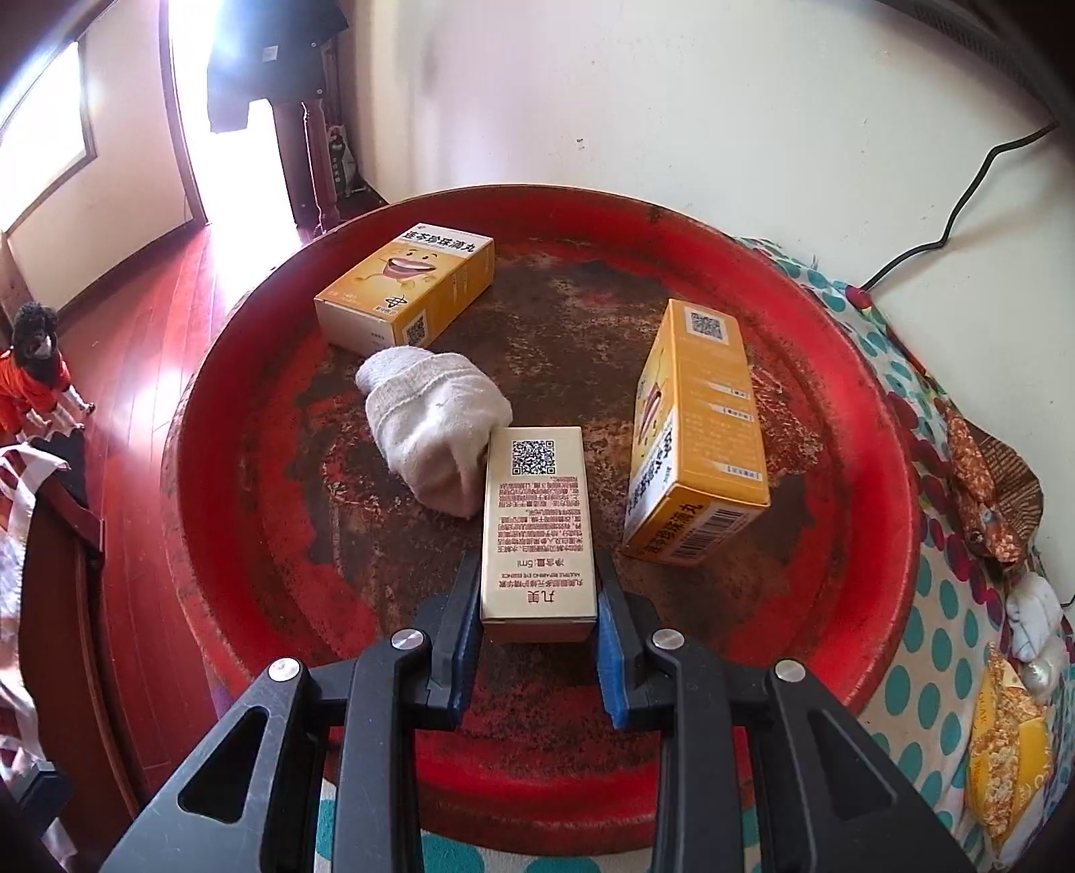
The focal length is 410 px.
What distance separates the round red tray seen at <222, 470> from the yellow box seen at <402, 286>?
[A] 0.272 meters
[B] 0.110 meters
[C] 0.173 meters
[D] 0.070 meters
[B]
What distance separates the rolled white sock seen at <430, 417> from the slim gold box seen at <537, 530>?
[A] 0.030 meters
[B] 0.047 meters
[B]
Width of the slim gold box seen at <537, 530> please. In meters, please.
0.029 meters.
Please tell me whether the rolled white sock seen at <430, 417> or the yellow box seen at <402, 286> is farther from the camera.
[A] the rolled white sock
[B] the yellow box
[B]
